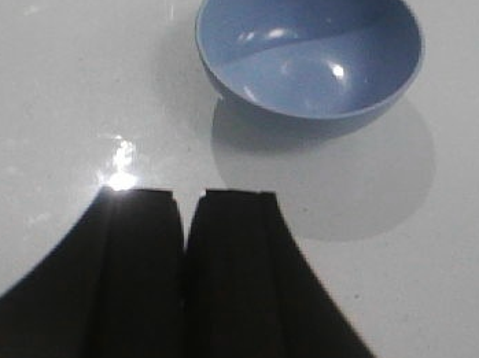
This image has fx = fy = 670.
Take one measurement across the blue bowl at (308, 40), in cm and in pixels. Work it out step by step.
True size ~ 13.3 cm
Edge pixels: (196, 40), (422, 40)
Size in the image = 422 - 196 = 226 px
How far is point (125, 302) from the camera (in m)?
0.085
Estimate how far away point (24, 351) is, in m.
0.070
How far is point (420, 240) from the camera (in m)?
0.376
